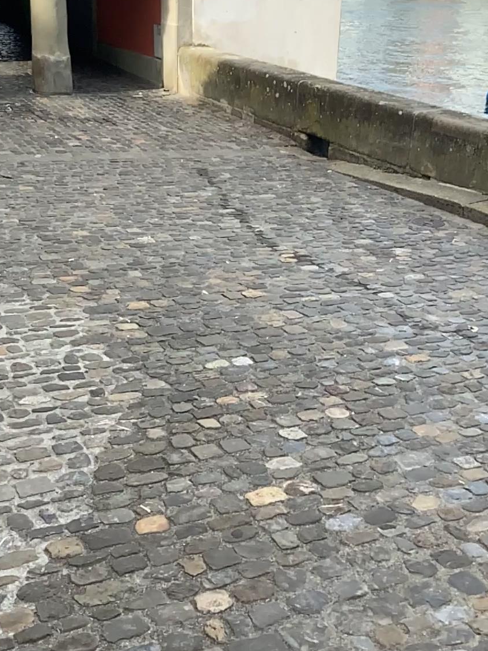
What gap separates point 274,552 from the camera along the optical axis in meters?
2.55

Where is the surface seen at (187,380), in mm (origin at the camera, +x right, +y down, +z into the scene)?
(-221, 214, 3622)

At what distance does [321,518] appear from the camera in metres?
2.72

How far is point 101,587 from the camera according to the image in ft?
7.81

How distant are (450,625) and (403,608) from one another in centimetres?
13

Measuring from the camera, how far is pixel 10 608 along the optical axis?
2287 mm

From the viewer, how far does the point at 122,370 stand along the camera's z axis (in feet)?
12.0

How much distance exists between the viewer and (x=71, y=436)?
10.3ft

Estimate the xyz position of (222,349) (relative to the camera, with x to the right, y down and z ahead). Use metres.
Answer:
(-0.09, 0.10, 3.93)

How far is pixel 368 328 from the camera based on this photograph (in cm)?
428

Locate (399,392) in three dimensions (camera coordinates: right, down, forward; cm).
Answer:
(62, 27, 363)

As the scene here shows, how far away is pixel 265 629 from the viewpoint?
2247 millimetres

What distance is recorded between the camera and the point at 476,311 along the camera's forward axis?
15.1 ft
